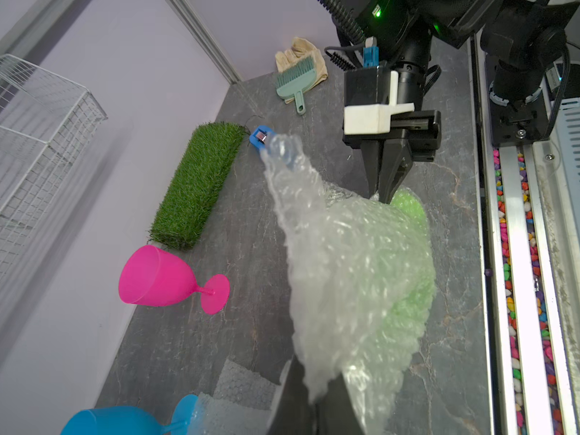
Find the distance between the blue goblet at (124,419) and the camera.
~34.0 centimeters
how about the spot at pixel (256,311), is it farther than 94 centimeters from the camera
Answer yes or no.
No
Say how far the spot at pixel (165,37) is from the spot at pixel (242,70).
~23.0 centimeters
camera to the spot at pixel (165,37) distance pls
~72.0 centimeters
